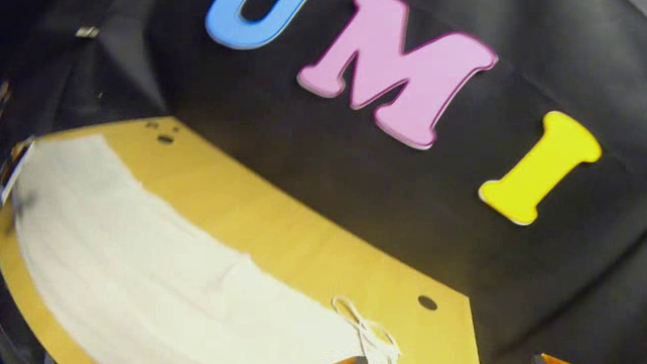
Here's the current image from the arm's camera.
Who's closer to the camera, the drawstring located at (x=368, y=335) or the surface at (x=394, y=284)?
The drawstring located at (x=368, y=335).
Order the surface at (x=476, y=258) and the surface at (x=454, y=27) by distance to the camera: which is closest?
The surface at (x=454, y=27).
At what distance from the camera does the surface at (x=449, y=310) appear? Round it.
0.70 meters.
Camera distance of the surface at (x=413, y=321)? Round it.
0.61 meters.
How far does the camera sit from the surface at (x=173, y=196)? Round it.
0.69 meters.
